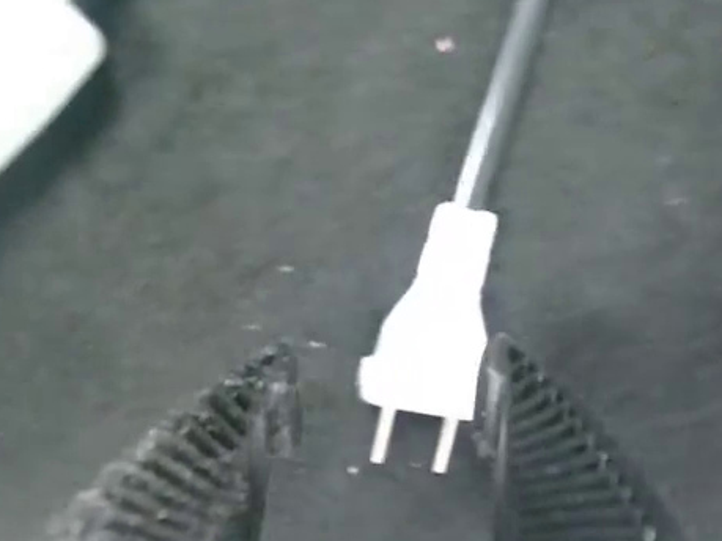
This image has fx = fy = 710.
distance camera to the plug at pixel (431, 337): 12.7 cm
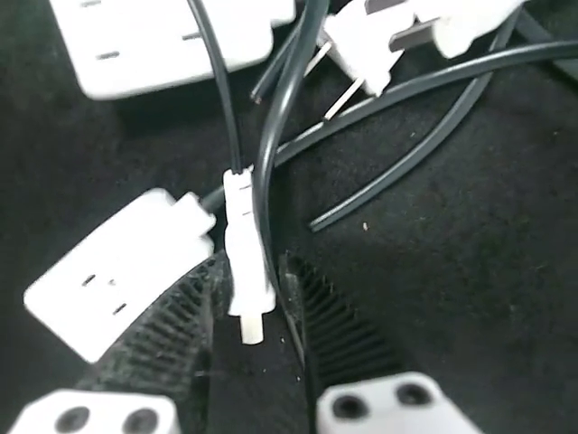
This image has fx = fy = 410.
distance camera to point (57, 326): 11.8 cm
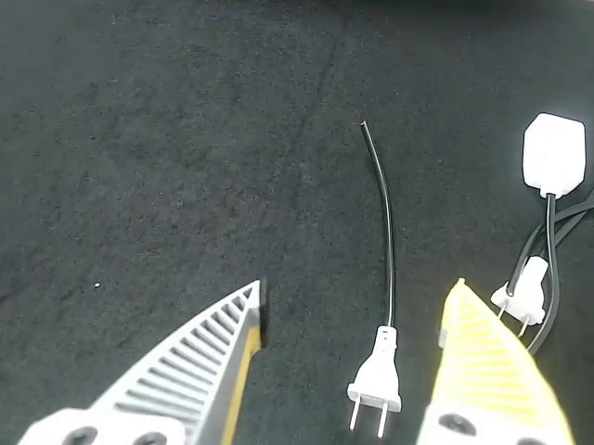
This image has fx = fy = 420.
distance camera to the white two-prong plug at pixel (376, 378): 19.4 cm
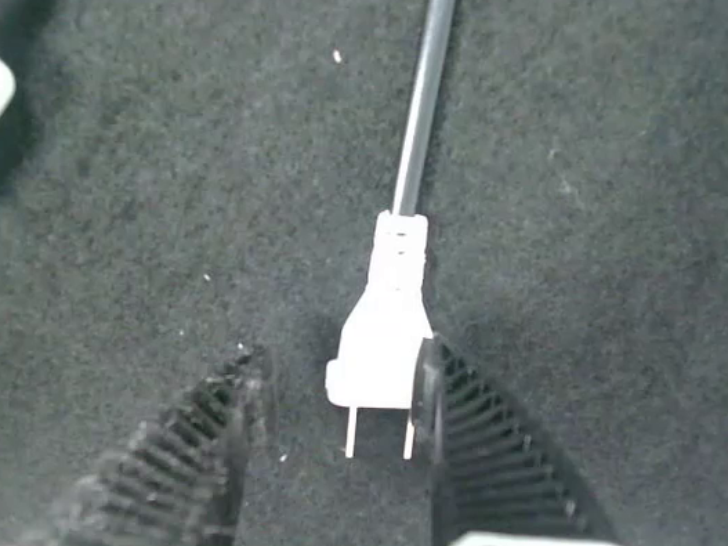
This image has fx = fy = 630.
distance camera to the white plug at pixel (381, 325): 12.1 cm
